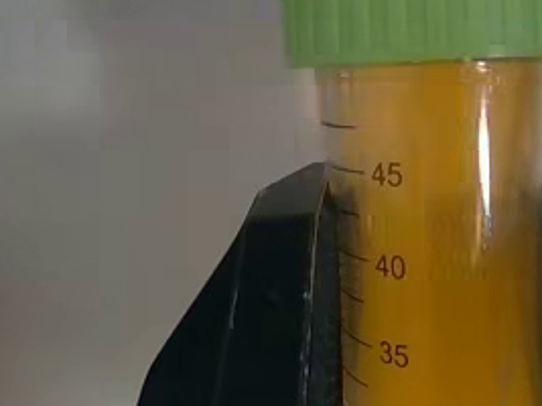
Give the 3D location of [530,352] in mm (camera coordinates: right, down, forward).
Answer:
(27, 16, 83)

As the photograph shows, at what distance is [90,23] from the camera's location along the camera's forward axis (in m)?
0.142

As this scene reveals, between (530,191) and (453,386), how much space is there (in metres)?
0.021

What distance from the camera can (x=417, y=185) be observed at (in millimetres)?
80

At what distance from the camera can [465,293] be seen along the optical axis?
8.0 cm

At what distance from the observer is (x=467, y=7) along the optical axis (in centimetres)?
7.4

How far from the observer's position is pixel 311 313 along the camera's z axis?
69 millimetres

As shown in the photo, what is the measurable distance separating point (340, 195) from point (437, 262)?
0.52 inches

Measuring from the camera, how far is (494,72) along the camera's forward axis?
0.077 m

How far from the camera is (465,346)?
0.267 ft

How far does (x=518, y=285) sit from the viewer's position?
0.266ft

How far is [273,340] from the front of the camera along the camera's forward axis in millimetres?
67

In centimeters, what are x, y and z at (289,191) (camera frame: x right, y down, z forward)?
(0.2, -0.1, 8.8)

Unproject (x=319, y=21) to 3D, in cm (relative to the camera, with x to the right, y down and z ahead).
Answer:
(0.5, -1.8, 8.0)

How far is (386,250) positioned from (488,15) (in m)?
0.026
